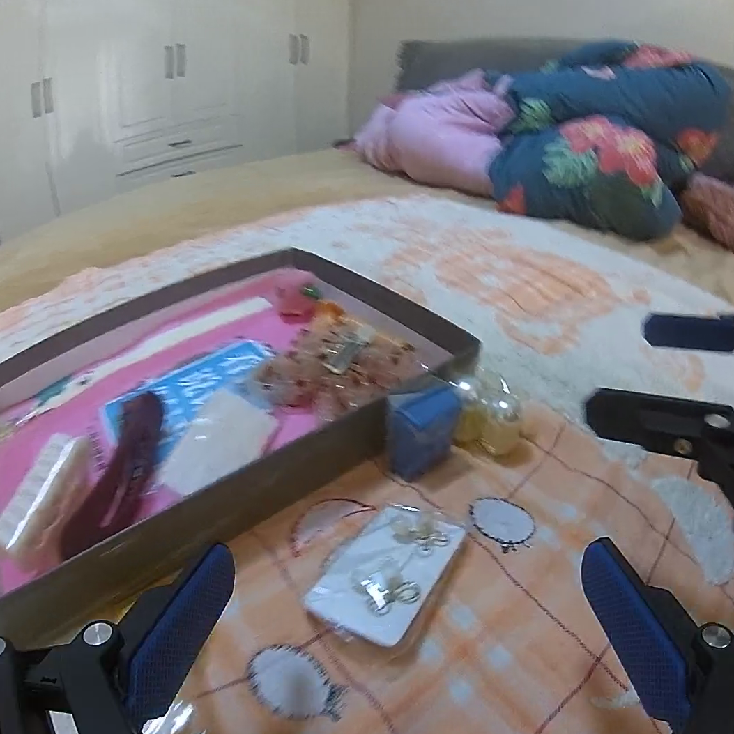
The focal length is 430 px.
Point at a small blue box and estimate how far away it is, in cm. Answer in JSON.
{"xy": [423, 419], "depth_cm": 18.9}
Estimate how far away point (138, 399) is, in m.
0.200
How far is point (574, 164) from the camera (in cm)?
56.2
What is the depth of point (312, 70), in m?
1.997
